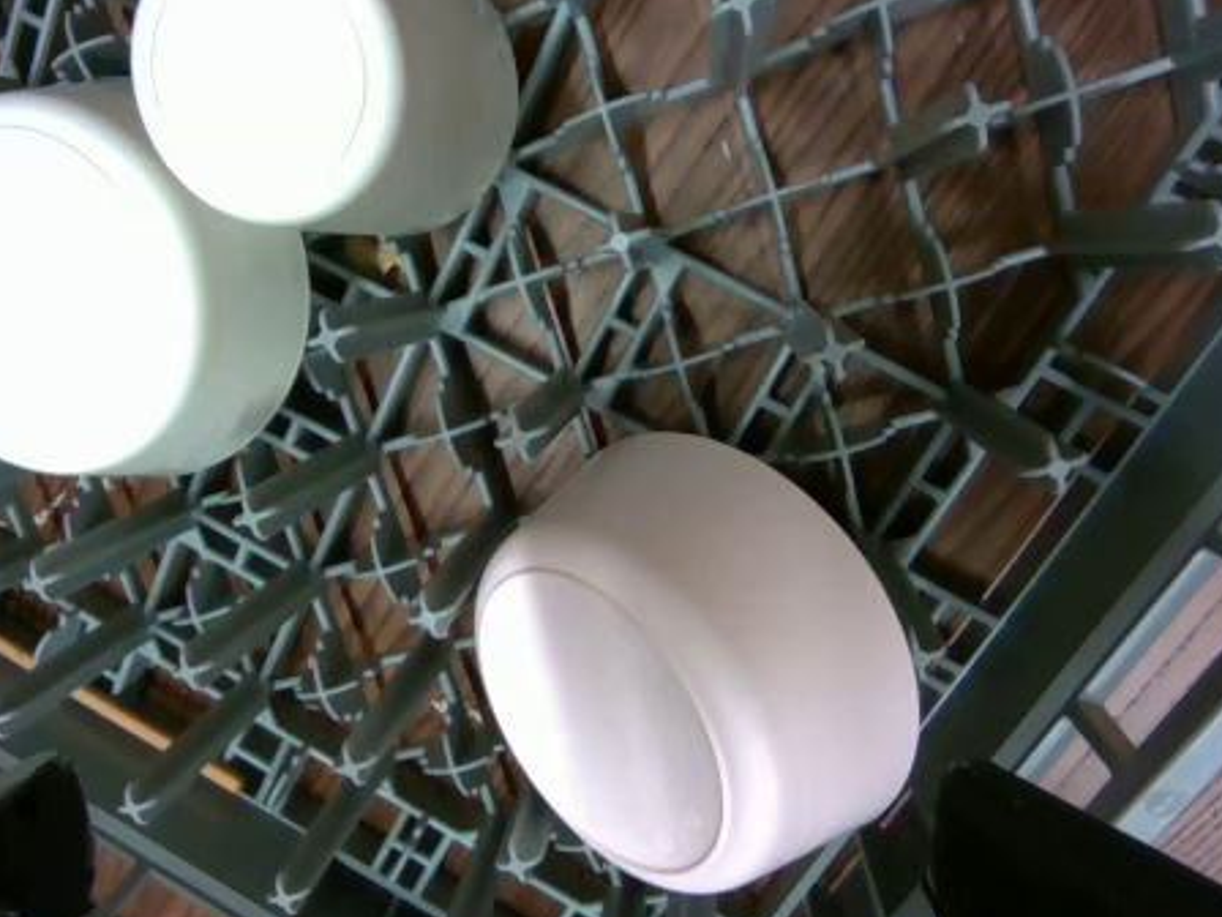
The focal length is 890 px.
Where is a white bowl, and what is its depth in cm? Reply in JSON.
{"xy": [699, 672], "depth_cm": 18.3}
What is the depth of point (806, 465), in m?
0.27
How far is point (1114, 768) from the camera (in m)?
0.20
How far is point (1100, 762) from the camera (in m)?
0.22
